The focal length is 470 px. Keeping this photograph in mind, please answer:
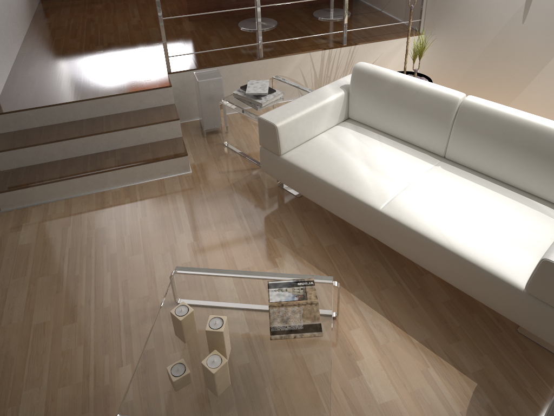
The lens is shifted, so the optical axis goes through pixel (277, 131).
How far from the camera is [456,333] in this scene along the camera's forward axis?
2.13m

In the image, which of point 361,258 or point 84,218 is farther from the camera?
point 84,218

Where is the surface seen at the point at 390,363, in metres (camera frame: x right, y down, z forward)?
(0.48, 0.99, 2.02)

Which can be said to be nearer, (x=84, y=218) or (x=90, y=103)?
(x=84, y=218)

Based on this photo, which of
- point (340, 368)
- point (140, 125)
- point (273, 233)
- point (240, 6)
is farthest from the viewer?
point (240, 6)

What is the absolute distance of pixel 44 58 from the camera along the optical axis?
4.08 metres

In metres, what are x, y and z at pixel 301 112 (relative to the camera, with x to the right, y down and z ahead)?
(0.14, -0.12, 2.79)

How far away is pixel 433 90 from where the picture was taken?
2633 millimetres

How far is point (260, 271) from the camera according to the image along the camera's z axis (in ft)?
8.19

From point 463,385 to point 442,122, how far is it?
1284 millimetres

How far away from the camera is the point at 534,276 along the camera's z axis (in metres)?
1.80

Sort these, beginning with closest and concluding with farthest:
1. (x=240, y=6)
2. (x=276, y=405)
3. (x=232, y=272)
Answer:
1. (x=276, y=405)
2. (x=232, y=272)
3. (x=240, y=6)

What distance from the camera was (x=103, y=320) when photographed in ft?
7.41

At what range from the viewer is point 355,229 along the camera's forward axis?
275 cm

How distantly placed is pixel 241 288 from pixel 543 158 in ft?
5.06

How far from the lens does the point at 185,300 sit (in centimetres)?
204

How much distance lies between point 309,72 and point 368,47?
58 centimetres

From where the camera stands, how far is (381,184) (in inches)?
96.4

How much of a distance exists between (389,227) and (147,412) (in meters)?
1.29

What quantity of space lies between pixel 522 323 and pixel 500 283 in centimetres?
18

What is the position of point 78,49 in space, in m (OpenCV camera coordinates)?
(-1.78, -0.74, 4.25)

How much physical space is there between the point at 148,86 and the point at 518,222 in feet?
8.37

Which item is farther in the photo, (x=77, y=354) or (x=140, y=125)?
(x=140, y=125)
